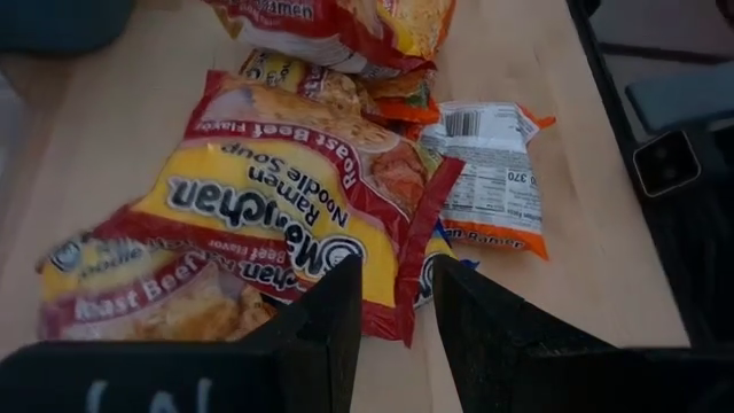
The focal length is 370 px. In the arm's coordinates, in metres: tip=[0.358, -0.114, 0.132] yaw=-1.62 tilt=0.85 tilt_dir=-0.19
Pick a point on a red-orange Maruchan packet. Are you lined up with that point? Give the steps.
Red-orange Maruchan packet: pixel (289, 179)
Spot straight below the gripper: (373, 315)
Offset right in the picture ≈ -0.040 m
Offset up in the picture ≈ 0.052 m
Picture right, in the arm's axes = (cos(yaw), sin(yaw)) = (cos(-1.62), sin(-1.62)) = (-0.049, -0.999)
Picture up, in the arm's axes = (-sin(yaw), cos(yaw)) = (0.999, -0.049)
Move = offset right * picture right + offset up * picture up = -0.040 * (-0.049, -0.999) + 0.052 * (0.999, -0.049) = (0.054, 0.037) m
Goal = tip + move = (0.358, -0.114) + (0.054, 0.037) = (0.412, -0.077) m
Length of the move = sqrt(0.054^2 + 0.037^2) = 0.065 m
Lined up (within 0.02 m)? 0.065 >= 0.02, so no
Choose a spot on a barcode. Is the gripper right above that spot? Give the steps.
Barcode: pixel (462, 122)
Spot straight below the gripper: (373, 315)
Offset right in the picture ≈ 0.074 m
Offset up in the picture ≈ 0.150 m
Picture right, in the arm's axes = (cos(yaw), sin(yaw)) = (cos(-1.62), sin(-1.62)) = (-0.049, -0.999)
Picture up, in the arm's axes = (-sin(yaw), cos(yaw)) = (0.999, -0.049)
Move = offset right * picture right + offset up * picture up = 0.074 * (-0.049, -0.999) + 0.150 * (0.999, -0.049) = (0.146, -0.081) m
Goal = tip + move = (0.358, -0.114) + (0.146, -0.081) = (0.504, -0.195) m
Length of the move = sqrt(0.146^2 + (-0.081)^2) = 0.167 m
Lined up (within 0.02 m)? 0.167 >= 0.02, so no
